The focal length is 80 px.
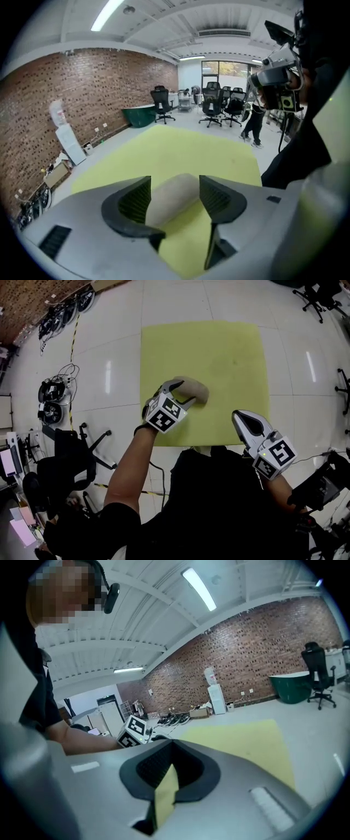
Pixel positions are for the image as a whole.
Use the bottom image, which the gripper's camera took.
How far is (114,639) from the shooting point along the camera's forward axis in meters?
1.54

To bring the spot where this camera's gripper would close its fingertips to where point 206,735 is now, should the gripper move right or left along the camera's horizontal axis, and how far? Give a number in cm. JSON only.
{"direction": "right", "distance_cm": 21.8}

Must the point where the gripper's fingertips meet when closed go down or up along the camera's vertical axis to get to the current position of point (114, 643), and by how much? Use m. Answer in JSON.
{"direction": "up", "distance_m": 1.456}

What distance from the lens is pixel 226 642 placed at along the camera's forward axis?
5.685 feet

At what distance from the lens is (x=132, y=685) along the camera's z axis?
17.945ft

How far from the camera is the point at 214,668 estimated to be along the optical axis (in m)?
2.20

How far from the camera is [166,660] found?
3.14m

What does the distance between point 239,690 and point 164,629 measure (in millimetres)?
2777

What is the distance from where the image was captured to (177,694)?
330.3 cm

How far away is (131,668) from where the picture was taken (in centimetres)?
279.7

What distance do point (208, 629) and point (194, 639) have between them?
0.51 metres

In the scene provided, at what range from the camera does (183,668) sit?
278.9cm

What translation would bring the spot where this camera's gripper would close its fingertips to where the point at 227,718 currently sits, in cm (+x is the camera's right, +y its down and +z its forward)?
(133.6, 43.1, 171.5)

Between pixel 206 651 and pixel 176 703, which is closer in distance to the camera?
pixel 206 651

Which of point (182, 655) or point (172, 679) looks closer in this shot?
point (182, 655)

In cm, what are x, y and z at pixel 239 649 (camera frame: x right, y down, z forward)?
(170.5, -128.7, 160.4)

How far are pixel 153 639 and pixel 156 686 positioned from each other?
6.949 feet

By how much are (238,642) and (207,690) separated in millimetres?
1649

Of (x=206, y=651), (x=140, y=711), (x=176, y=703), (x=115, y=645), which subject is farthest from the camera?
(x=140, y=711)

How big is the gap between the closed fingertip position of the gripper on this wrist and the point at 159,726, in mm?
3304

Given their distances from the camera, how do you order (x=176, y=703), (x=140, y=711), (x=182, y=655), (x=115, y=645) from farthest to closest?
(x=140, y=711) > (x=176, y=703) > (x=182, y=655) > (x=115, y=645)

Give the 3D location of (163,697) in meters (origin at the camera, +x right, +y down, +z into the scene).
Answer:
(-0.487, -0.042, 3.874)

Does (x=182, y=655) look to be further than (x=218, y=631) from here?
Yes

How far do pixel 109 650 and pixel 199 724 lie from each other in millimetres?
3342

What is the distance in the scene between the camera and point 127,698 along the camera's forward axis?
22.531 ft

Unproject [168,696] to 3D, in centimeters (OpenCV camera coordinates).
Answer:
(-23.9, -8.9, 366.3)

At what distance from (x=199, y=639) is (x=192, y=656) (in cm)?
57.6
